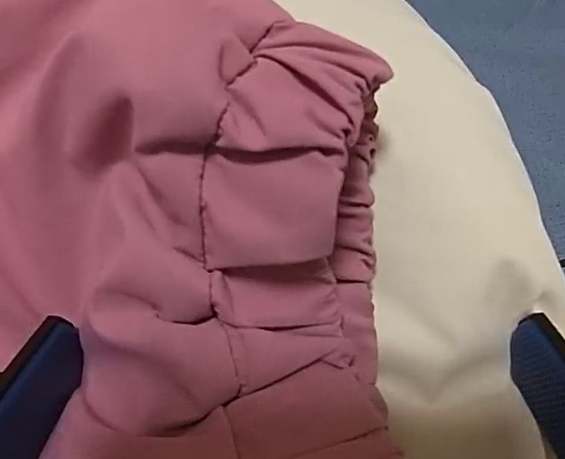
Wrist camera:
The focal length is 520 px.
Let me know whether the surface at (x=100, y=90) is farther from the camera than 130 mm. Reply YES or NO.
NO
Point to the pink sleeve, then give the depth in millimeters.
(x=156, y=199), 93 mm
